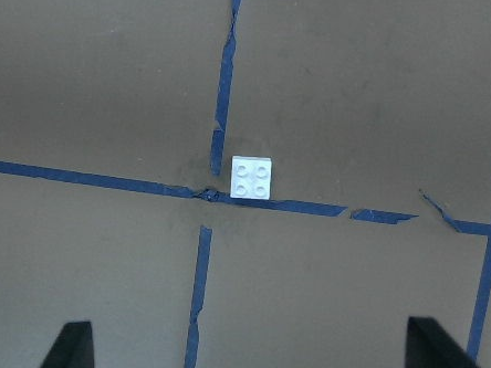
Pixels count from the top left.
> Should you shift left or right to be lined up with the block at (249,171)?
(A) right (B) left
(A)
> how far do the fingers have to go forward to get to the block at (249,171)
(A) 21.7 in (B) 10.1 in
(B)
